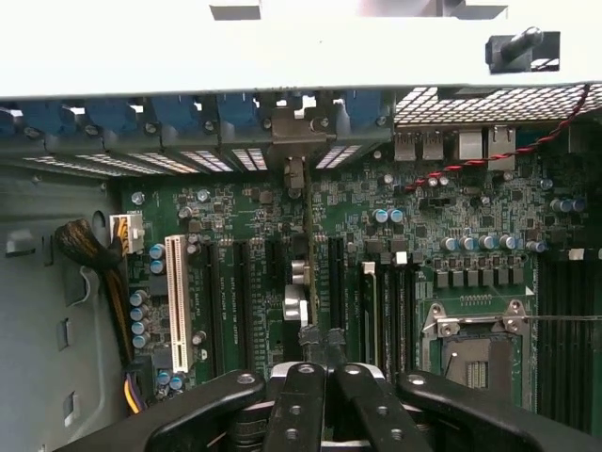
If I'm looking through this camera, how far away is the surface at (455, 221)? 24.7 centimetres
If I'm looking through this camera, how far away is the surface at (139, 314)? 23.4 centimetres
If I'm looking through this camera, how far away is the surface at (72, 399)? 18.7 centimetres
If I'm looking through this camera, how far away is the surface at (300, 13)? 24.8 centimetres
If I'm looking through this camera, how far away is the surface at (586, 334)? 25.6 centimetres
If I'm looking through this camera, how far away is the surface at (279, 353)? 24.6 centimetres
